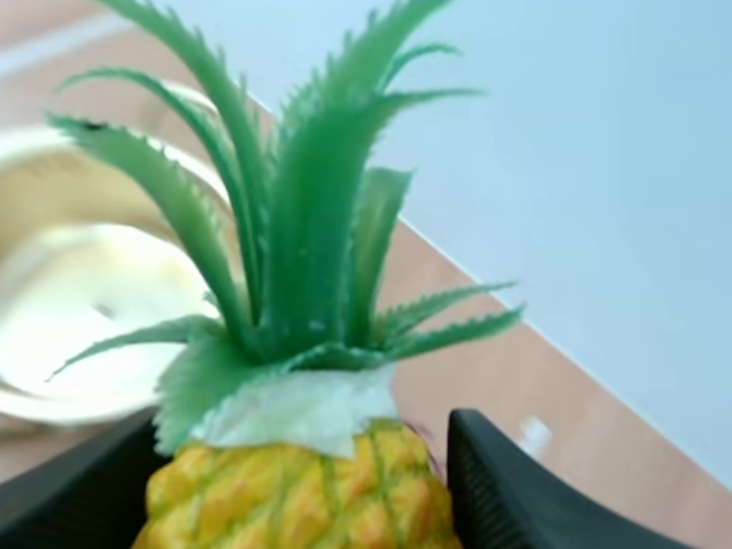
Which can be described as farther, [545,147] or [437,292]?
[437,292]

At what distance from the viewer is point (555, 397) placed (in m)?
0.390

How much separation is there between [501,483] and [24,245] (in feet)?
1.053

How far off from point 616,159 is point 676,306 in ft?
0.312

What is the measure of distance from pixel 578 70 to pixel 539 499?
261mm

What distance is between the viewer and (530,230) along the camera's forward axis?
0.370 m

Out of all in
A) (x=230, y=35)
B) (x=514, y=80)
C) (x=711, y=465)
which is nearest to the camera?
(x=514, y=80)

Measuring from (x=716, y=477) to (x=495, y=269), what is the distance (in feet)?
0.661

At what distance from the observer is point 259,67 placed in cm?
45.2

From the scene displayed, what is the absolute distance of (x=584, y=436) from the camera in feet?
1.245

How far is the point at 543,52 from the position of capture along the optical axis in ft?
0.974

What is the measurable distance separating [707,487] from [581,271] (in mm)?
171

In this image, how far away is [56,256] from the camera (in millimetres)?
337

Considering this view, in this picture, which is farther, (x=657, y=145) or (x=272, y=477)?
(x=657, y=145)

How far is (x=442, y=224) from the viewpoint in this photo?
0.420 meters

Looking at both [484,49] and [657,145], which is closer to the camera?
[657,145]

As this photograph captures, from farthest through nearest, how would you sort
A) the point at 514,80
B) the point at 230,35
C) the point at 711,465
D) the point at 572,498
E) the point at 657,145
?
the point at 230,35
the point at 711,465
the point at 514,80
the point at 657,145
the point at 572,498

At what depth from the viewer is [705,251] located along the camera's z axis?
301mm

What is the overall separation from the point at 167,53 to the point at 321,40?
15.4 cm

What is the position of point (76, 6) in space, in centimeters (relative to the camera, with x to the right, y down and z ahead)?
(-23.4, -21.7, 47.6)

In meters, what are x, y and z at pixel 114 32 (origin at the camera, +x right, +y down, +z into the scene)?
(-0.201, -0.194, 0.471)

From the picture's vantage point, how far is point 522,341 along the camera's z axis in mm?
408

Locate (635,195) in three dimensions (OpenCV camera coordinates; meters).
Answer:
(0.144, -0.042, 0.309)
